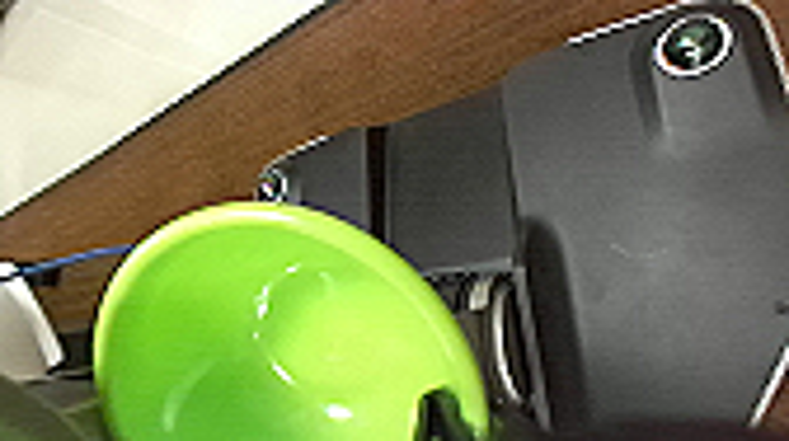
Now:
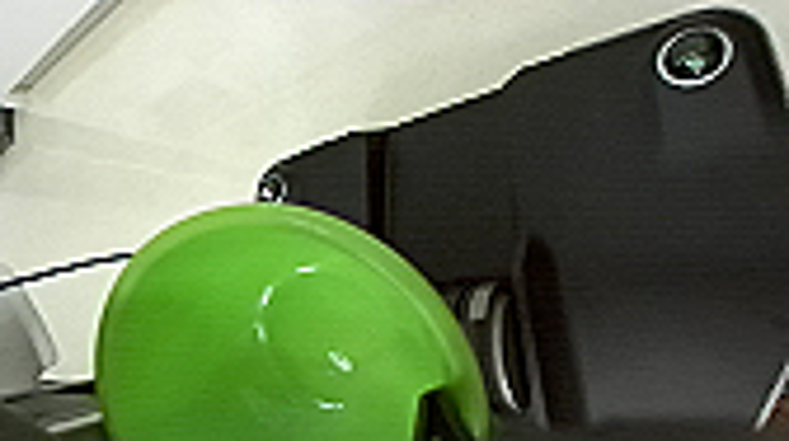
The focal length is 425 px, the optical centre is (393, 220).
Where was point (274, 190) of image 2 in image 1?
[274, 185]
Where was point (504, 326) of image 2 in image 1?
[504, 314]
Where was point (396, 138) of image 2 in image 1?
[396, 133]
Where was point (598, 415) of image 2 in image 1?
[601, 405]
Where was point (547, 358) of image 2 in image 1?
[548, 349]
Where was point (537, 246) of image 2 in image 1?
[538, 237]
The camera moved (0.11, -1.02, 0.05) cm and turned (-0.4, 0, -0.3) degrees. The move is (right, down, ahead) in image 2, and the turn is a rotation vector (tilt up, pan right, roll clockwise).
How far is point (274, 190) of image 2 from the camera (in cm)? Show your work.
Match in image 1: (274, 185)
Lens distortion: small
Corrected for the turn = (274, 185) rotated by (0.4, 0, 0.3) degrees = (274, 181)
Disparity in y = 181 − 190 = -9 px, too small to triangulate
Depth by eye ≈ 64.7 cm
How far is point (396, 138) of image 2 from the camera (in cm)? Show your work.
Match in image 1: (396, 133)
Lens distortion: small
Corrected for the turn = (396, 133) rotated by (0.4, 0, 0.3) degrees = (396, 130)
Disparity in y = 130 − 138 = -8 px, too small to triangulate
Depth by eye ≈ 62.1 cm
